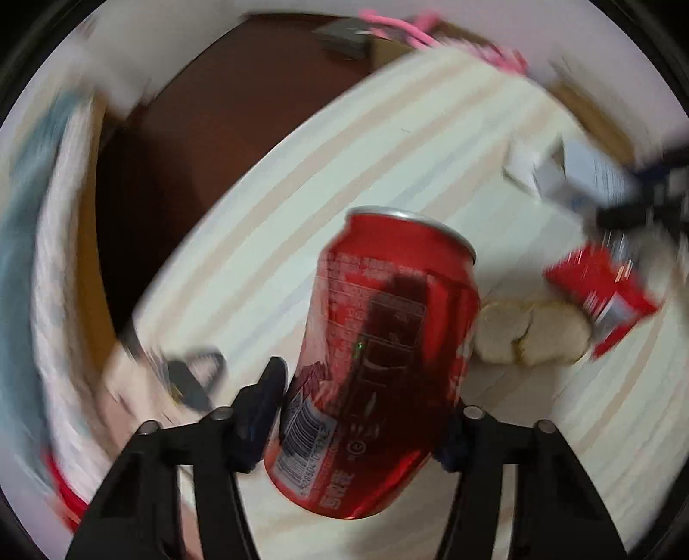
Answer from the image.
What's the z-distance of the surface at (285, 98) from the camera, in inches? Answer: Roughly 29.4 in.
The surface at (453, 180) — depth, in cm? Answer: 13.9 cm, roughly.
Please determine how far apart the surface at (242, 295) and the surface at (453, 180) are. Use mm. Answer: I'd say 148 mm.
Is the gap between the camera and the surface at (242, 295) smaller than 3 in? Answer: no
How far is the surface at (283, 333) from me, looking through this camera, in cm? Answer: Somewhere near 14.9 cm.
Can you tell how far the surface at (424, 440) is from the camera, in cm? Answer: About 7.1 cm from the camera.
